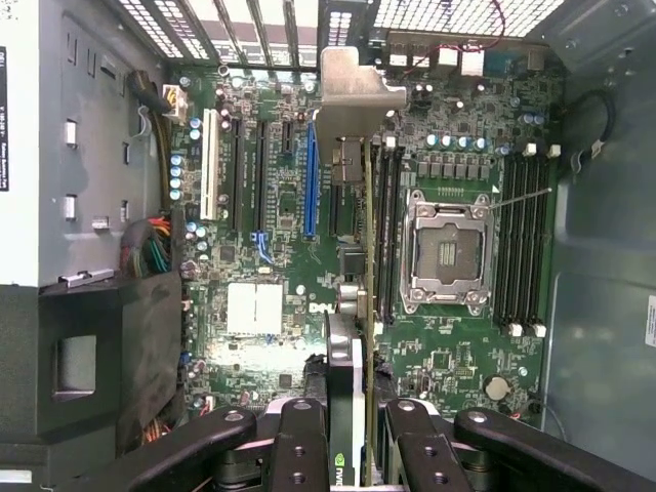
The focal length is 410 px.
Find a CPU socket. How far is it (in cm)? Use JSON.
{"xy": [447, 236], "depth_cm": 33.6}
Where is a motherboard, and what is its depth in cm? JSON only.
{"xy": [461, 173], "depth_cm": 33.1}
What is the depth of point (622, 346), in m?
0.259
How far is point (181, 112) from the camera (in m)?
0.313
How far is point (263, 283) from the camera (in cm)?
33.4
